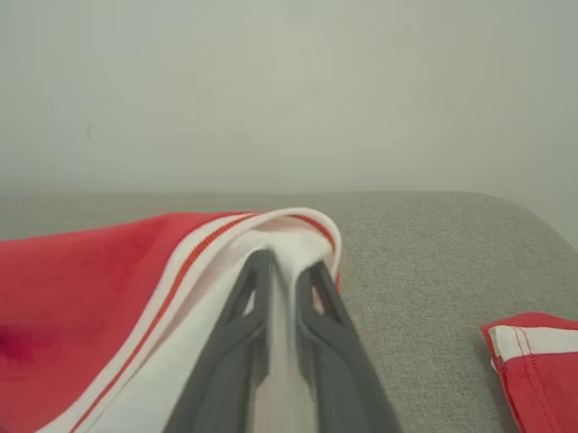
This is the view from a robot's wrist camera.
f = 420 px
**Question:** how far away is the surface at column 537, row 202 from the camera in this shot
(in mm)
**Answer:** From the lens, the surface at column 537, row 202 is about 592 millimetres away.

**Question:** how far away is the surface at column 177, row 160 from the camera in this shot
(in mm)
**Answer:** From the lens, the surface at column 177, row 160 is about 526 millimetres away.

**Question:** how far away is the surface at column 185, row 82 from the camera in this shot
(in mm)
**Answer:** From the lens, the surface at column 185, row 82 is about 478 millimetres away.

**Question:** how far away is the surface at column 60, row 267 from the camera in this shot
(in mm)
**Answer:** From the lens, the surface at column 60, row 267 is about 148 millimetres away.

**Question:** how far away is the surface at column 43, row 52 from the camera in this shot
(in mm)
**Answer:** From the lens, the surface at column 43, row 52 is about 452 millimetres away.

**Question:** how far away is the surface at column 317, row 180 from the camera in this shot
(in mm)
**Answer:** From the lens, the surface at column 317, row 180 is about 553 millimetres away.

